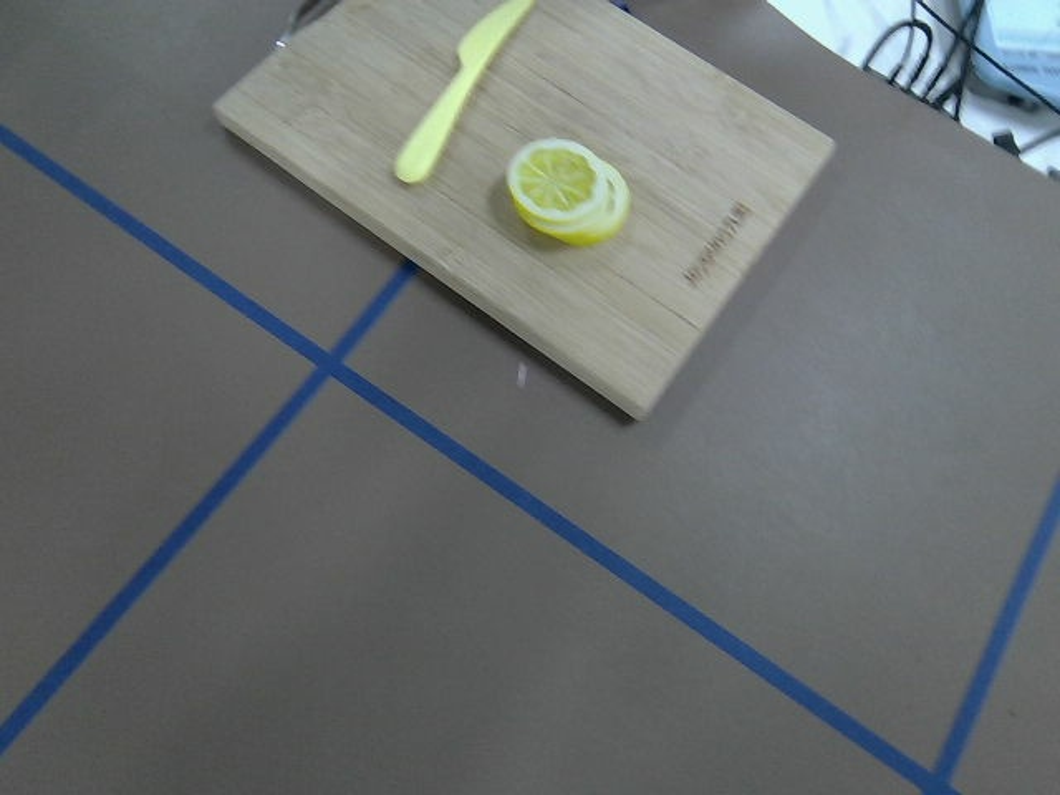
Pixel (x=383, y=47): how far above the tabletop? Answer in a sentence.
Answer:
Its height is 1.6 cm.
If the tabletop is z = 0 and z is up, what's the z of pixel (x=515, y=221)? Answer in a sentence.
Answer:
It's 1.5 cm up.
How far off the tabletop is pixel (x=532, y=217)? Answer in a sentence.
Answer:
Its height is 3.2 cm.
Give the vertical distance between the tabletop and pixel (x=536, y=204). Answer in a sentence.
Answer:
Its height is 3.5 cm.
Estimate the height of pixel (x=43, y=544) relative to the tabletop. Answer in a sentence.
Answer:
Its height is 0.0 cm.
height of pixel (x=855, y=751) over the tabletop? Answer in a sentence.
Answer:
Its height is 0.0 cm.
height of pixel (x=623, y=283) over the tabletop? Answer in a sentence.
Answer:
It's 1.5 cm up.
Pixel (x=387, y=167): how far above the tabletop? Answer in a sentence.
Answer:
Its height is 1.5 cm.
